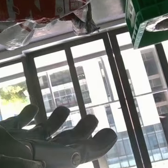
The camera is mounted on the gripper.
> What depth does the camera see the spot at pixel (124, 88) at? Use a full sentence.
The distance between the lens and the spot at pixel (124, 88) is 292 cm.
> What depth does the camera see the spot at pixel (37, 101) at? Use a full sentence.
The distance between the lens and the spot at pixel (37, 101) is 297 cm.
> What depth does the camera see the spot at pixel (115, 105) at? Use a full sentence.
The distance between the lens and the spot at pixel (115, 105) is 291 cm.
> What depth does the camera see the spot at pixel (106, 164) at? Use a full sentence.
The distance between the lens and the spot at pixel (106, 164) is 274 cm.
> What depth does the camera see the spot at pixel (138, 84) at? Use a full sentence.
The distance between the lens and the spot at pixel (138, 84) is 296 cm.
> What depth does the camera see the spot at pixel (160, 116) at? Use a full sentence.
The distance between the lens and the spot at pixel (160, 116) is 284 cm.
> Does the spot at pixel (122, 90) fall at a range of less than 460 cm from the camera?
Yes.
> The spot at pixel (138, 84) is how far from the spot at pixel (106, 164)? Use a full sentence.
The spot at pixel (138, 84) lies at a distance from the spot at pixel (106, 164) of about 118 cm.
